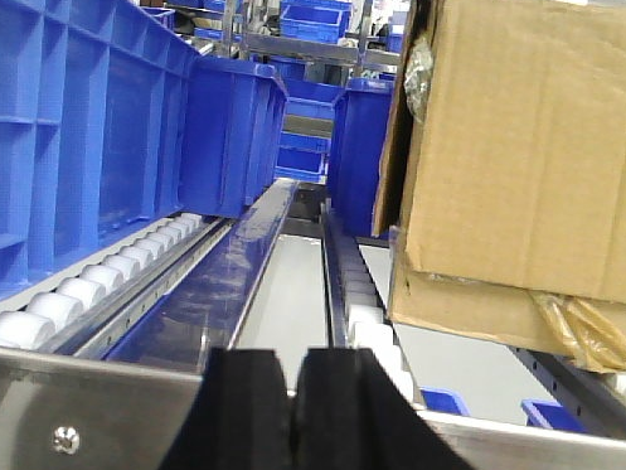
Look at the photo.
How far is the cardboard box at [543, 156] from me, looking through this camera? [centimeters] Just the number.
32.4
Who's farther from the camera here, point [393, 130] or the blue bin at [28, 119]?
point [393, 130]
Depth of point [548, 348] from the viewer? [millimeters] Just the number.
366
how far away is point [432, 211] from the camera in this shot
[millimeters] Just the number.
354
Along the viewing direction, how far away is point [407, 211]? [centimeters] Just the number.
36.1
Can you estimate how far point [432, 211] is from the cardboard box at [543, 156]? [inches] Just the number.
2.5
